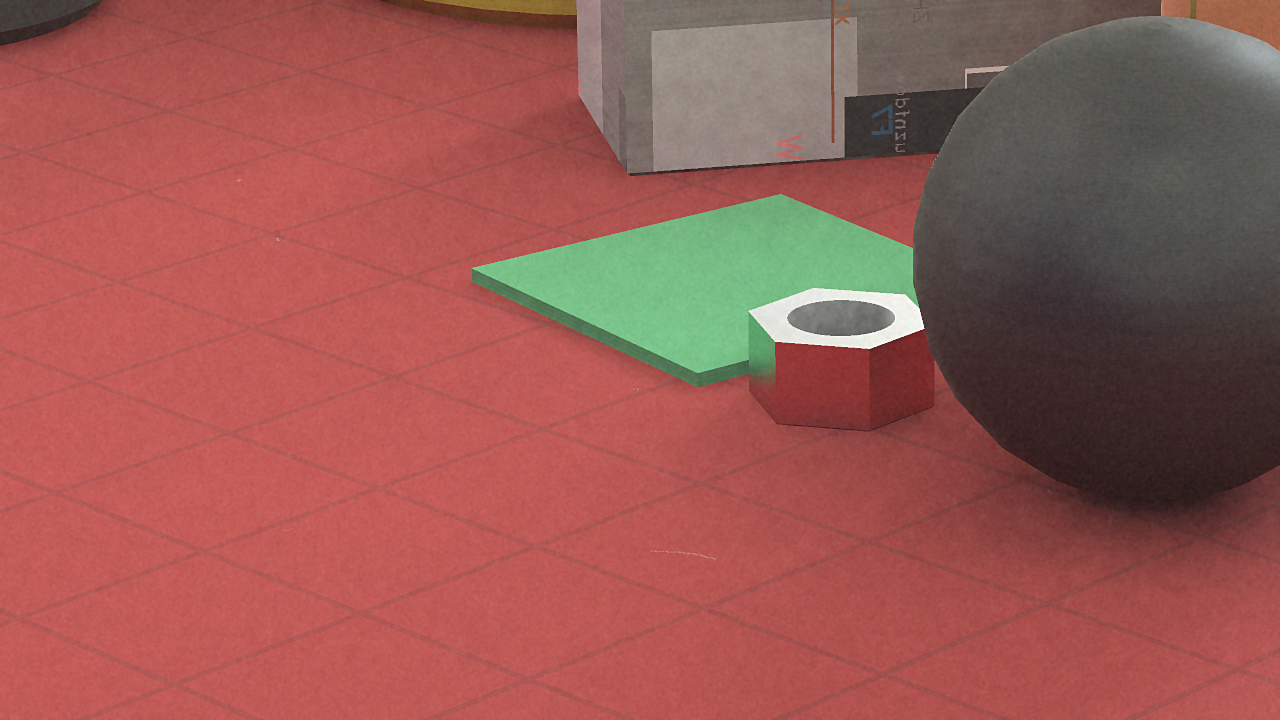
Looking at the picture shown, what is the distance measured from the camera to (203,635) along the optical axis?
0.717m

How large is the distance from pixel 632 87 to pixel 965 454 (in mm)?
148

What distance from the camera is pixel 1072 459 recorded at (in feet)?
2.422

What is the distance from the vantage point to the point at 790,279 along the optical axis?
848 millimetres

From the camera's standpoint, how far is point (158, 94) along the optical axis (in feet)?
3.153

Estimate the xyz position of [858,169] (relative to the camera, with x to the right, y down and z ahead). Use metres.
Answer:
(0.039, -0.034, 0.911)

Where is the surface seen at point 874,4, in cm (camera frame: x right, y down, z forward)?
(4.1, -6.3, 90.7)

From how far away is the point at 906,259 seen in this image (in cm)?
85.7

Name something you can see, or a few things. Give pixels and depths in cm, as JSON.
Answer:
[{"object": "ball", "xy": [1115, 258], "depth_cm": 71.9}, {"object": "tile", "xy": [699, 280], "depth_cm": 84.9}]

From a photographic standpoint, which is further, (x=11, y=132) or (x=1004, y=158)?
(x=11, y=132)

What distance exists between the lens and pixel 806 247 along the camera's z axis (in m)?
0.864

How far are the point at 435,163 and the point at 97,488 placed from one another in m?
0.163

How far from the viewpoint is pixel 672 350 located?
2.680 ft

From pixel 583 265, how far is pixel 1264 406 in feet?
0.535

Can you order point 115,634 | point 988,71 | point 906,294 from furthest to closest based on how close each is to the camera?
point 988,71 → point 906,294 → point 115,634

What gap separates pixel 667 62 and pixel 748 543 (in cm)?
17.6

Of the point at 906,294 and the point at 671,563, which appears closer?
the point at 671,563

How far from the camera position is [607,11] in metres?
0.915
